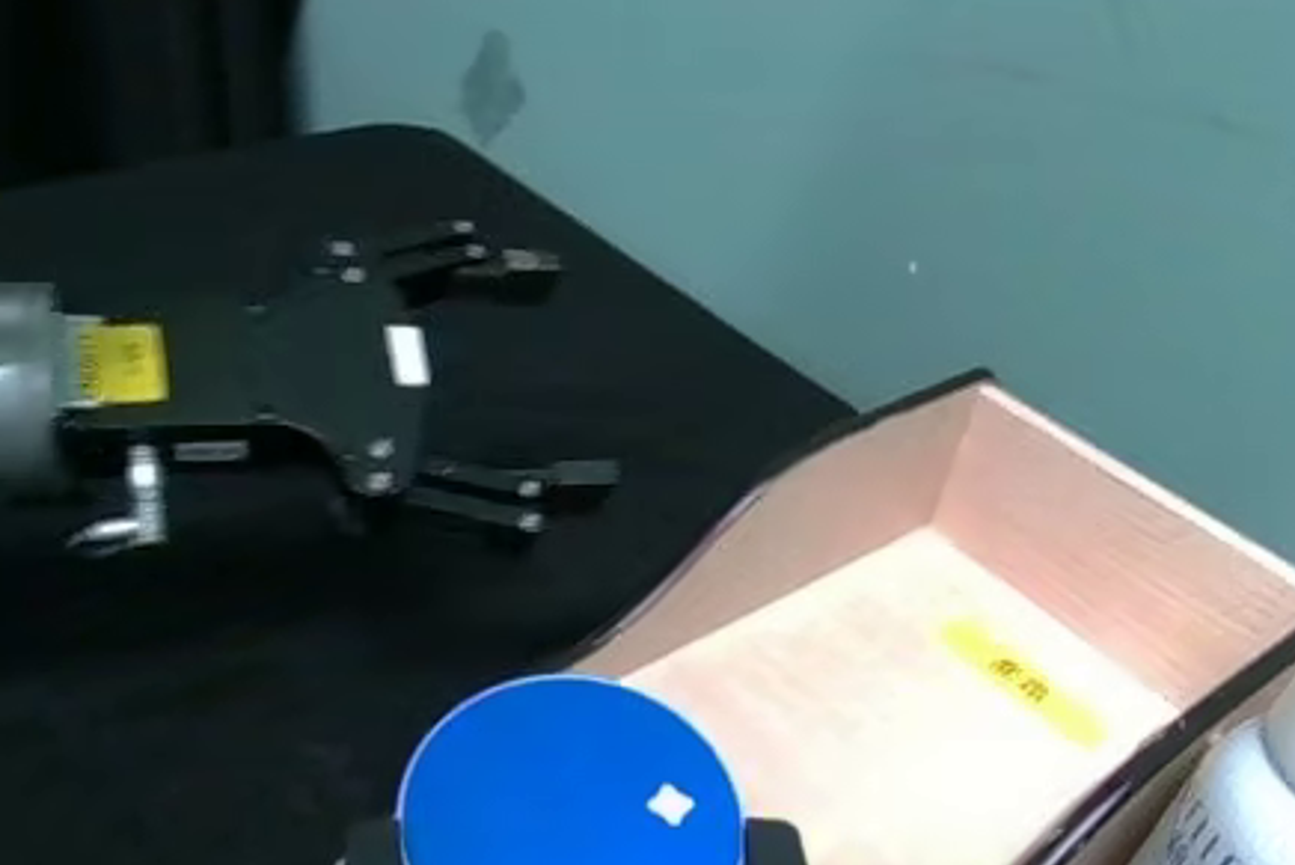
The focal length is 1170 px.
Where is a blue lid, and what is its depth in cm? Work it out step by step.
Pixel: (568, 810)
Endpoints: (402, 826), (741, 826)
Size in pixels = 741 - 402 = 339 px
Actual size ≈ 4.4 cm
Distance = focal length · actual size / size in pixels = 1170 · 4.4 / 339 = 15.2 cm
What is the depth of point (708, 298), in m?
0.644
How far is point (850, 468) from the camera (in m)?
0.320
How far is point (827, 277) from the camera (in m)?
0.570
